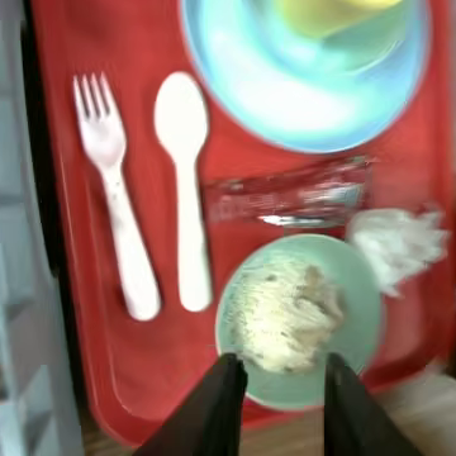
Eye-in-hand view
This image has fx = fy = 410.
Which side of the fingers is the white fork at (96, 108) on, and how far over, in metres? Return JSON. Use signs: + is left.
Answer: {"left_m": 0.12}
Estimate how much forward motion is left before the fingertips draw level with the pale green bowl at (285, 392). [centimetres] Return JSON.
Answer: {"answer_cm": 14}
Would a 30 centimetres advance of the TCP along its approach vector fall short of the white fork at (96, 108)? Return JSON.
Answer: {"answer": false}
